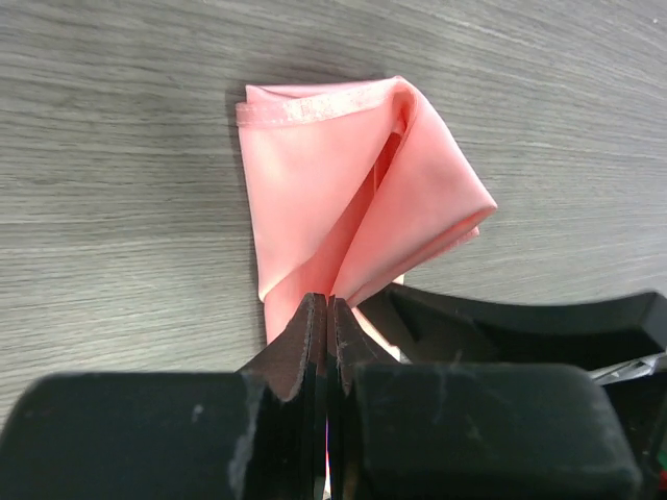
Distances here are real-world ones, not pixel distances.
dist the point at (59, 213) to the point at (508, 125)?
22.8 centimeters.
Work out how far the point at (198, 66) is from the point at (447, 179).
9.9 centimeters.
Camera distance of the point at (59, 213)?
14.0 centimeters.
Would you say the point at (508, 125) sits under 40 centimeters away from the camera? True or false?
True.
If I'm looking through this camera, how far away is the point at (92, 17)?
12.2 centimeters.
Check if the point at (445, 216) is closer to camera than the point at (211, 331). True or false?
True.
